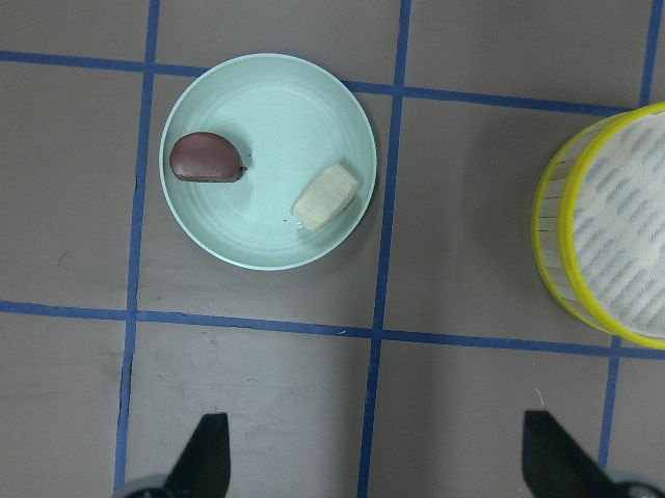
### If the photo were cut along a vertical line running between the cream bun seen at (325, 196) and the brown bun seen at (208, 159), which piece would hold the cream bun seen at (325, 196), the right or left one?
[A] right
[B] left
[A] right

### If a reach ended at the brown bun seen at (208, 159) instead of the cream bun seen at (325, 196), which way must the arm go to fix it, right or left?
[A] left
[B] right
[B] right

